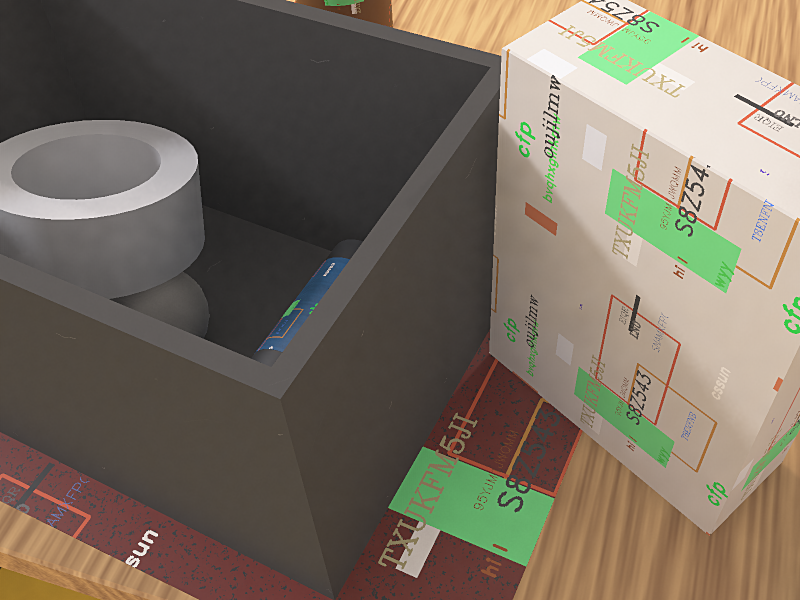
**Question:** distance camera the spot at 548,290
**Answer:** 17.0in

**Question:** What distance separates the spot at 39,307 from the camera?
**Answer:** 13.4in

**Question:** What depth does the camera see the spot at 286,282 at?
**Answer:** 21.8in

**Question:** Say which is nearer to the lens: the spot at 781,183 or the spot at 622,398.
**Answer:** the spot at 781,183

**Question:** Find the distance between the spot at 752,473 and the camera.
**Answer:** 16.5in

**Question:** depth of the spot at 19,501
**Answer:** 18.5in

